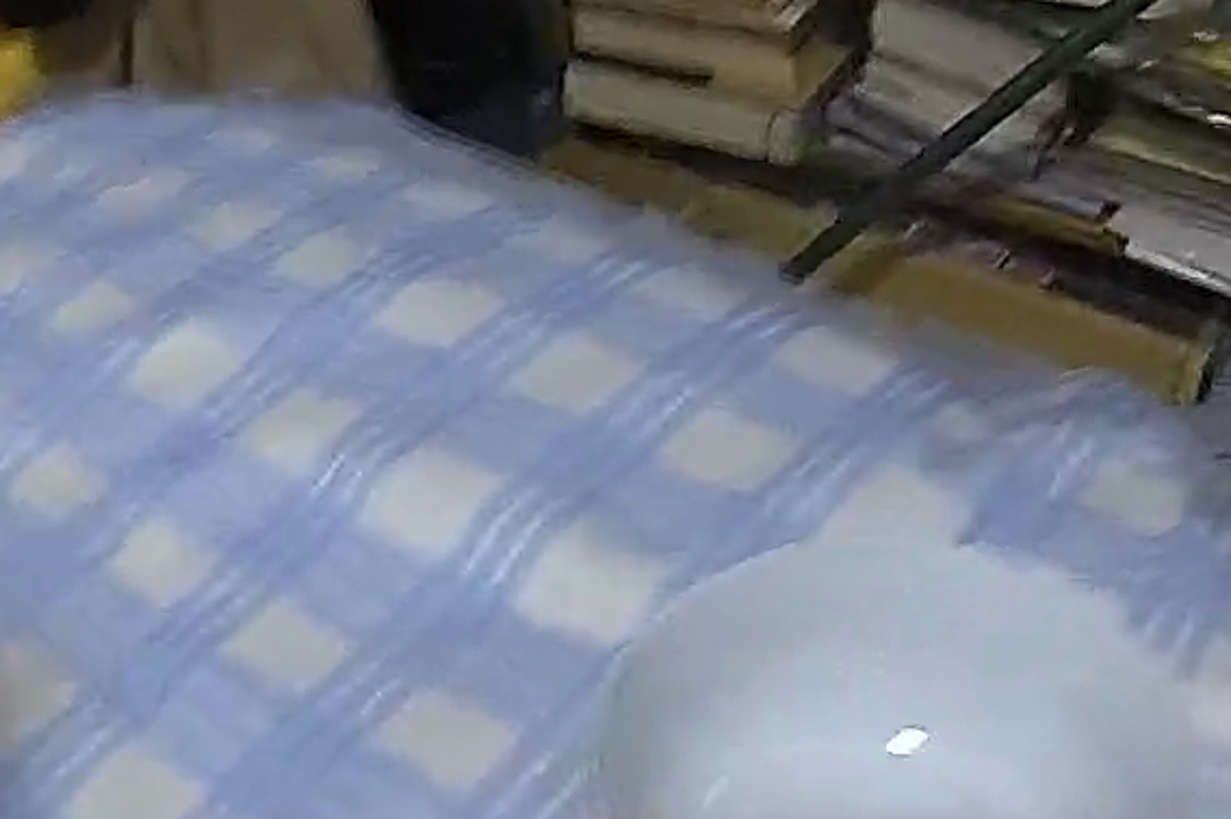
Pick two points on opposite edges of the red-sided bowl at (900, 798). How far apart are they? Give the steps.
Actual size ≈ 10.9 cm
Edges: (597, 780), (1195, 780)
Apparent size = 1195 - 597 = 598 px
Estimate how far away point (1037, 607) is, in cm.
26.2
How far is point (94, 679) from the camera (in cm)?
29.6
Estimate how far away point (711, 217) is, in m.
1.053
